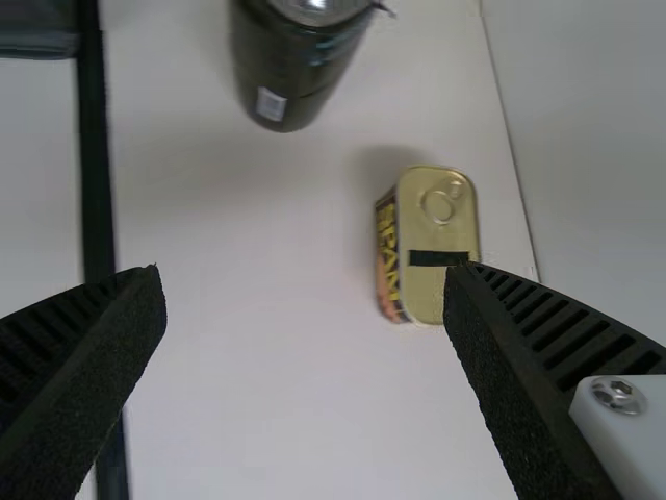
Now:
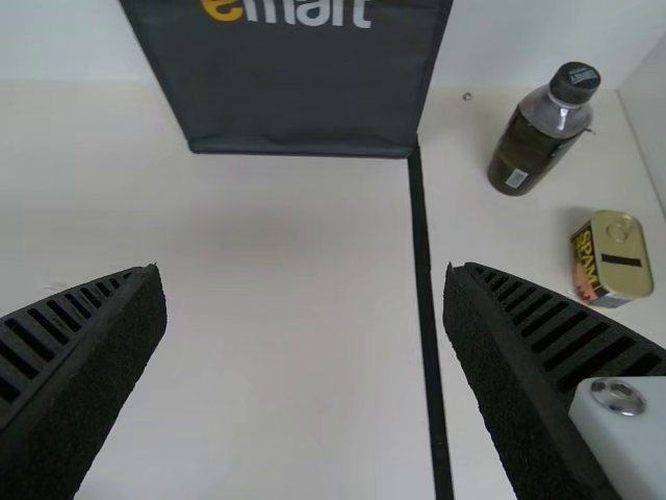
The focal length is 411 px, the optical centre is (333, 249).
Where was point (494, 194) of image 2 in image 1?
[249, 126]
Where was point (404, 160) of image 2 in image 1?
[66, 63]
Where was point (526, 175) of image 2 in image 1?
[283, 101]
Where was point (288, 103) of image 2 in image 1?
out of view
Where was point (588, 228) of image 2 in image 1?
[393, 200]
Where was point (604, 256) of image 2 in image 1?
[412, 255]
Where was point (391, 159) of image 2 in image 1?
[35, 61]
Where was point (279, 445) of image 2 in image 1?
out of view
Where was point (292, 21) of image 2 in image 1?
out of view
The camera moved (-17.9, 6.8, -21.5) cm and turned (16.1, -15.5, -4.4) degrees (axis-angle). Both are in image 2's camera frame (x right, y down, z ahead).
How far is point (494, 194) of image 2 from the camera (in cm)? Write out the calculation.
Same point in image 1: (249, 126)
Lens distortion: small
Without the rotation = (249, 126) rotated by (-16.1, 15.5, 4.4) degrees = (368, 245)
Parallax in x = 368 - 494 = -126 px
Pixels from centre = 368 - 333 = 35 px
Depth = (focal length × move right - pixels from centre × move ahead) / parallax = (411 × (-17.9) - 35 × (-21.5)) / (-126) = (-7356.9 - (-752.5)) / (-126) = -6604.4 / (-126) = 52.4 cm
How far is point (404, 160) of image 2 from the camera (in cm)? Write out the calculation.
Same point in image 1: (66, 63)
Lens distortion: small
Without the rotation = (66, 63) rotated by (-16.1, 15.5, 4.4) degrees = (225, 191)
Parallax in x = 225 - 404 = -179 px
Pixels from centre = 225 - 333 = -108 px
Depth = (focal length × move right - pixels from centre × move ahead) / parallax = (411 × (-17.9) - (-108) × (-21.5)) / (-179) = (-7356.9 - 2322) / (-179) = -9678.9 / (-179) = 54.1 cm
